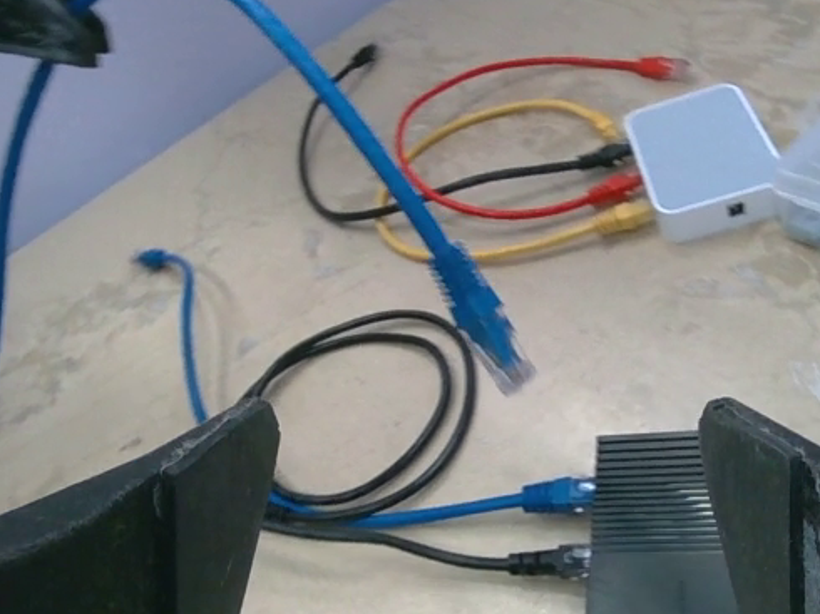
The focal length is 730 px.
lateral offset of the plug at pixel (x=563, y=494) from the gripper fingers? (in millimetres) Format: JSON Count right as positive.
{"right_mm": 30}
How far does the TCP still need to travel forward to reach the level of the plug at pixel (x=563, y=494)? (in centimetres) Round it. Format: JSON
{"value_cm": 7}
